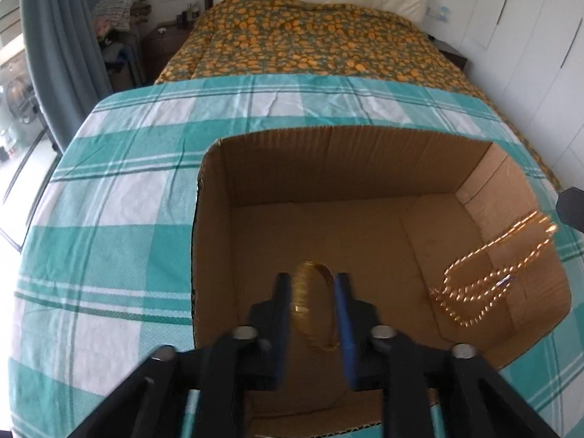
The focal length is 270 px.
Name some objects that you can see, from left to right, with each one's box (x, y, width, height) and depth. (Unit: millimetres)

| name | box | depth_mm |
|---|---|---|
| brown wooden nightstand | [142, 23, 51, 60] | 1516 |
| brown wooden nightstand | [427, 35, 40, 37] | 1795 |
| gold bead necklace | [430, 210, 127, 117] | 232 |

